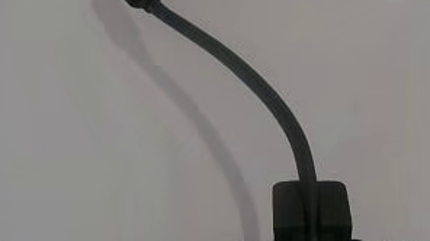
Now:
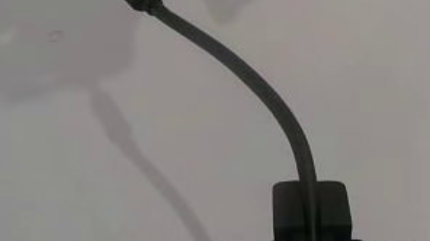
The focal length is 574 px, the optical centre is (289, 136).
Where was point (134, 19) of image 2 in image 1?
out of view
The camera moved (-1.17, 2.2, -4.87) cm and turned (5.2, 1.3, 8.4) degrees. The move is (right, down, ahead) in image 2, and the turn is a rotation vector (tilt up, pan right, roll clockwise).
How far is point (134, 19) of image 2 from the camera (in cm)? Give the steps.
Match in image 1: out of view, so can't triangulate
Depth ≈ 30.4 cm
